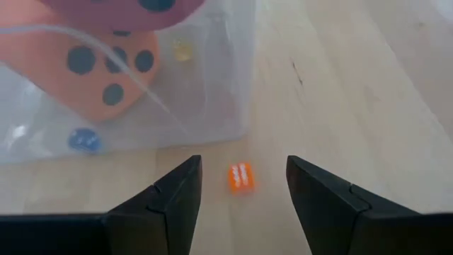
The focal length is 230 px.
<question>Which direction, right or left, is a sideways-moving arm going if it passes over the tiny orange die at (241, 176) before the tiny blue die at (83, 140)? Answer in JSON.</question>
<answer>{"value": "left"}</answer>
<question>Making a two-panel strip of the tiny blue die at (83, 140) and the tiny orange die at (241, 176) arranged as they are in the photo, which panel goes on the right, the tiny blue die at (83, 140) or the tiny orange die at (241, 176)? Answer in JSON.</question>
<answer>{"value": "the tiny orange die"}</answer>
